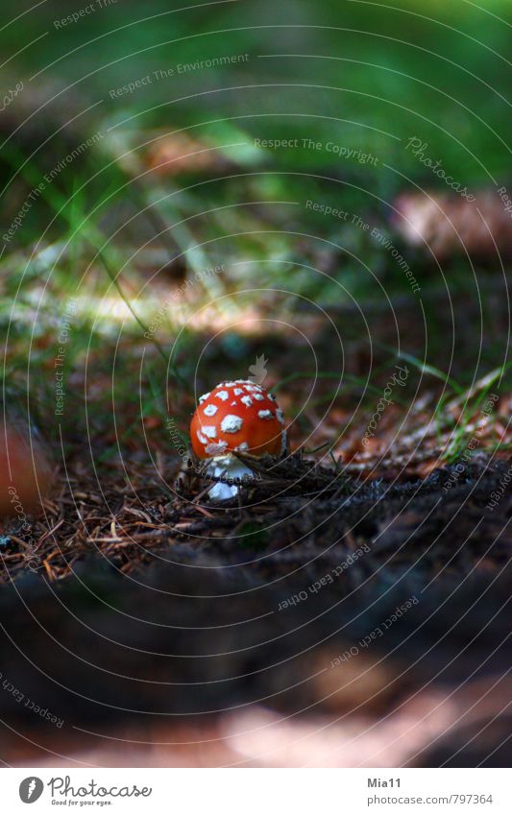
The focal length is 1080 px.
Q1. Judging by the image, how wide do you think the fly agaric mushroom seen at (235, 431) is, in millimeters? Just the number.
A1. 54

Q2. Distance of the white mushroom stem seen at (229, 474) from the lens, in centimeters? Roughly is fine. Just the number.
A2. 59

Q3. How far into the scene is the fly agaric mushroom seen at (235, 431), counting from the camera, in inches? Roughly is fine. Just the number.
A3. 23

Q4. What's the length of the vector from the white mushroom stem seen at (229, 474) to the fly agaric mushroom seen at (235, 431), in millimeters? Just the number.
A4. 24

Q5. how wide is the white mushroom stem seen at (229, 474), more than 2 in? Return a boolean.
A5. False

